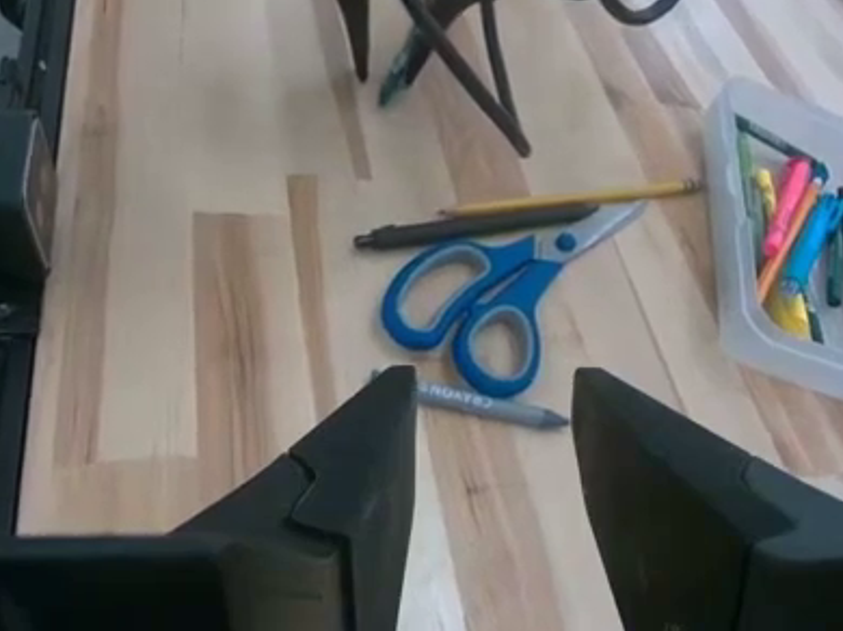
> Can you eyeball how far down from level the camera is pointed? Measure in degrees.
53
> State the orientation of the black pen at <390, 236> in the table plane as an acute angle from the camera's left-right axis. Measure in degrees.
23
